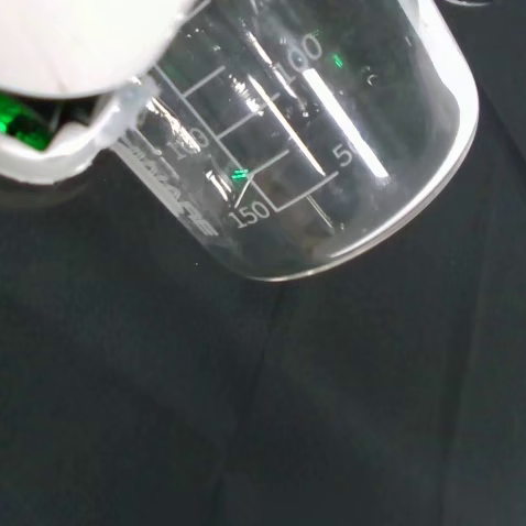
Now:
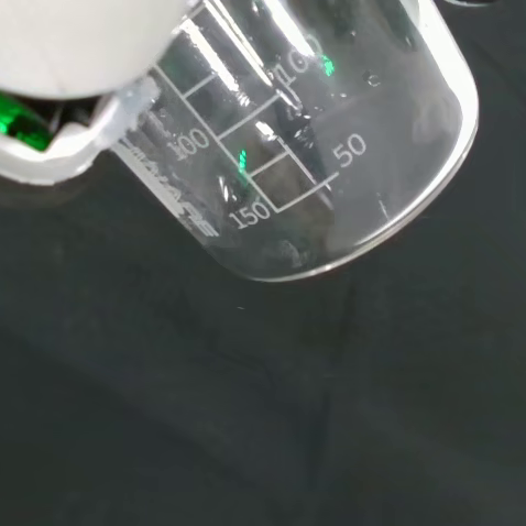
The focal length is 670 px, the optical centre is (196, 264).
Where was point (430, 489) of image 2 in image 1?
[335, 434]
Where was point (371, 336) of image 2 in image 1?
[305, 293]
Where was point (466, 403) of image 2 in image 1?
[374, 359]
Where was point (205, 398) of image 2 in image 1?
[153, 345]
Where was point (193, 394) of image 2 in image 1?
[143, 341]
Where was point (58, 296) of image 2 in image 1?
[24, 235]
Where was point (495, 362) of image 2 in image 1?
[403, 323]
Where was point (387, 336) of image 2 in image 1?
[318, 294]
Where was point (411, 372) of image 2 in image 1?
[333, 329]
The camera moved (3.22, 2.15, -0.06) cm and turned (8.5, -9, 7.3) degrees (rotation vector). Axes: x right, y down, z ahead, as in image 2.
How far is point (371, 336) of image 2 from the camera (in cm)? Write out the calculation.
In image 1: (305, 293)
Lens distortion: small
Corrected for the turn = (305, 293) rotated by (-8.5, 9, -7.3) degrees = (429, 375)
Parallax in x = 429 - 371 = 58 px
Pixels from centre = 429 - 196 = 233 px
Depth = (focal length * move right - pixels from centre * move ahead) / parallax = (670 * 3.22 - 233 * (-0.06)) / 58 = (2157.4 - (-13.98)) / 58 = 2171.38 / 58 = 37.4 cm
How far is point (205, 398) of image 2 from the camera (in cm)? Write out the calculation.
In image 1: (153, 345)
Lens distortion: small
Corrected for the turn = (153, 345) rotated by (-8.5, 9, -7.3) degrees = (276, 447)
Parallax in x = 276 - 205 = 71 px
Pixels from centre = 276 - 196 = 80 px
Depth = (focal length * move right - pixels from centre * move ahead) / parallax = (670 * 3.22 - 80 * (-0.06)) / 71 = (2157.4 - (-4.8)) / 71 = 2162.2 / 71 = 30.5 cm
